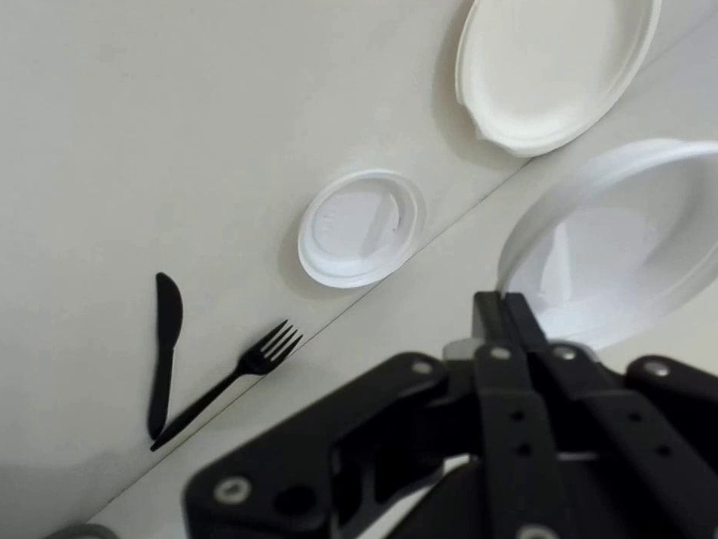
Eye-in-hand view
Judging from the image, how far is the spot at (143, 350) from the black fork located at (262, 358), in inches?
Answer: Straight line: 3.2 inches.
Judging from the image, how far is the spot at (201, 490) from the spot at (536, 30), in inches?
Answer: Straight line: 13.4 inches.
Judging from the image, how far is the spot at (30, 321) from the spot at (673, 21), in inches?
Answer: Straight line: 18.3 inches.
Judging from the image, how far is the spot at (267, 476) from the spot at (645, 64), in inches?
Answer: Straight line: 16.7 inches.
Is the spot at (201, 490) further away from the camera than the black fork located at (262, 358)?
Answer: No
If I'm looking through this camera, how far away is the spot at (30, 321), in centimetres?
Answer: Its depth is about 34.3 centimetres.
